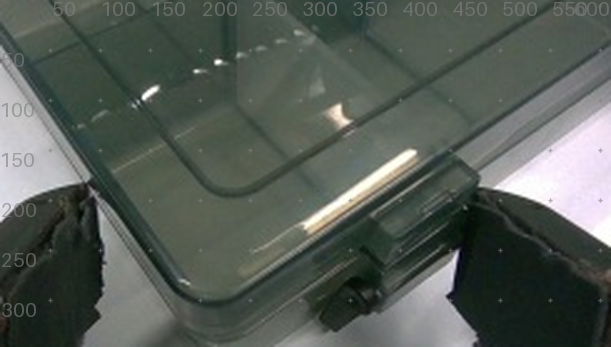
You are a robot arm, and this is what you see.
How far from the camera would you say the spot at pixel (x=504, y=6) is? 5.2 in
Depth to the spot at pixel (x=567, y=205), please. 5.7 in
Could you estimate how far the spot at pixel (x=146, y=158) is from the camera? 3.3 in
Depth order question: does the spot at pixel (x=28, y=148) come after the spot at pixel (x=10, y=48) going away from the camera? Yes
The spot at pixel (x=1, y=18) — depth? 4.1 in
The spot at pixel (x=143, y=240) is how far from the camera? 3.2 in
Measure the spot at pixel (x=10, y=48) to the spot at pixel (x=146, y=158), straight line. 1.7 in
